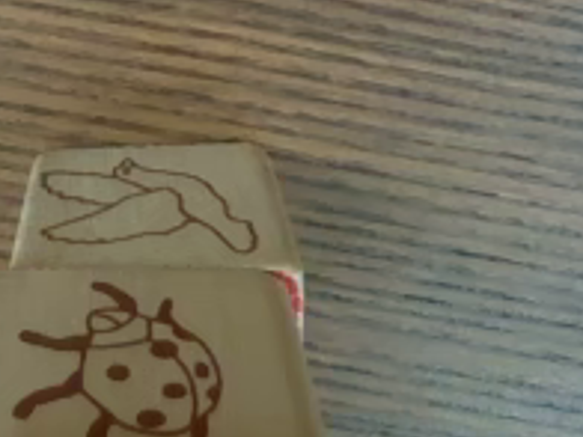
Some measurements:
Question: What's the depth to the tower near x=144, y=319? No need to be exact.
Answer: Around 84 mm.

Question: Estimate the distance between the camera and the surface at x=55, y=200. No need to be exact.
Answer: Around 104 mm.

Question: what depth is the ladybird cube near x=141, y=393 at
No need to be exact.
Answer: Around 76 mm.

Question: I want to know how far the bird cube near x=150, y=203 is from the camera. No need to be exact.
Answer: Around 105 mm.

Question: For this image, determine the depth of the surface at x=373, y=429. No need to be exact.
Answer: Around 148 mm.

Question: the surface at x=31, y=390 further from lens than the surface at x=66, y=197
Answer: Nope.

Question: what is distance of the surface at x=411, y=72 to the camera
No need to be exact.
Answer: Around 122 mm.

